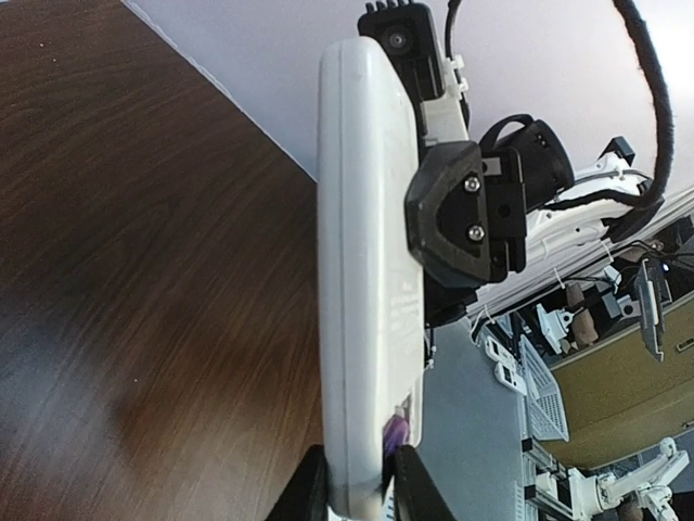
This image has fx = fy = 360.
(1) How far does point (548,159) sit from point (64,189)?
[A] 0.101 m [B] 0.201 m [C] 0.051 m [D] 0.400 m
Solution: D
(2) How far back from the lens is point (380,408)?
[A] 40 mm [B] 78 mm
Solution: B
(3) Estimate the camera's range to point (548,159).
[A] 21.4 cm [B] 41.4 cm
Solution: A
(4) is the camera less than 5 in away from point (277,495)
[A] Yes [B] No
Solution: B
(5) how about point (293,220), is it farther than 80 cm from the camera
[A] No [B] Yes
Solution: A
